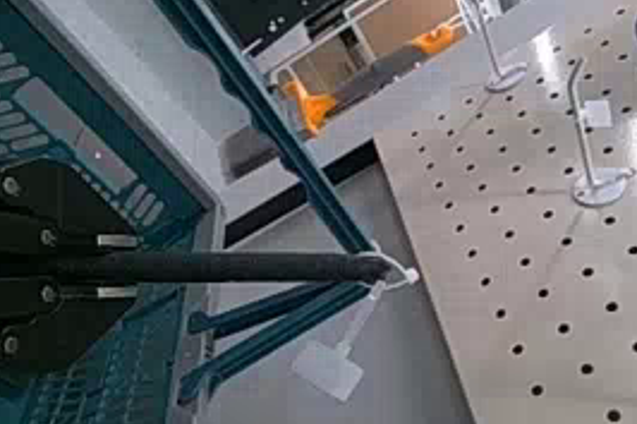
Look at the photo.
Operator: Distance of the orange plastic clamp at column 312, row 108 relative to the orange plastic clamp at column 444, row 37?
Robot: about 0.13 m
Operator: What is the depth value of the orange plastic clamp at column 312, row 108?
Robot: about 0.46 m
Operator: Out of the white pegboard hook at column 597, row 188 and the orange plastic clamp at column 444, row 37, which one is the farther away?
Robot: the orange plastic clamp
